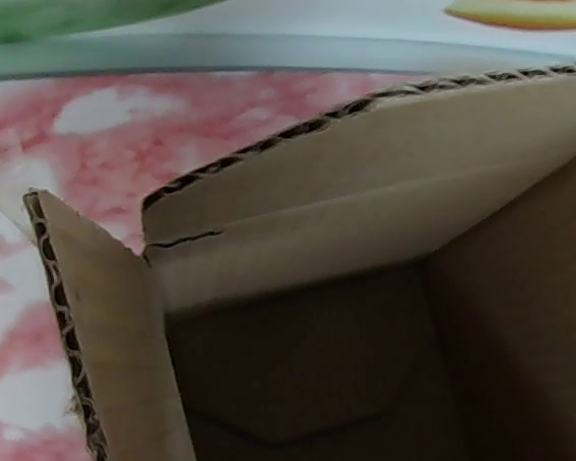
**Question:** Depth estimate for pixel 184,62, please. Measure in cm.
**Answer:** About 36cm

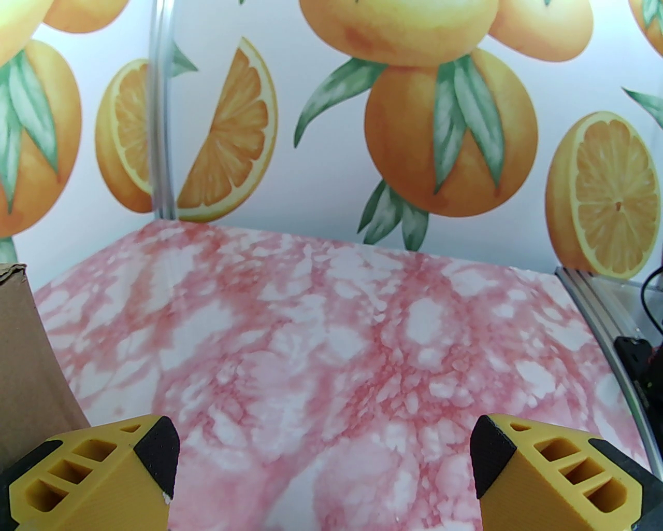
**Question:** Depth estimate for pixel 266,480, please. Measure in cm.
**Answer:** About 18cm

